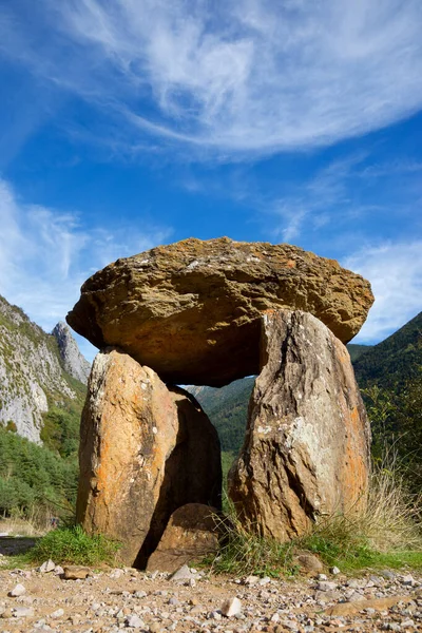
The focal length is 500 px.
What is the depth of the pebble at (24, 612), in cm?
446.9
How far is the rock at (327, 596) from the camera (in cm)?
448.0
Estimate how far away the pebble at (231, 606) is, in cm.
414.3
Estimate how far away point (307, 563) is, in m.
5.38
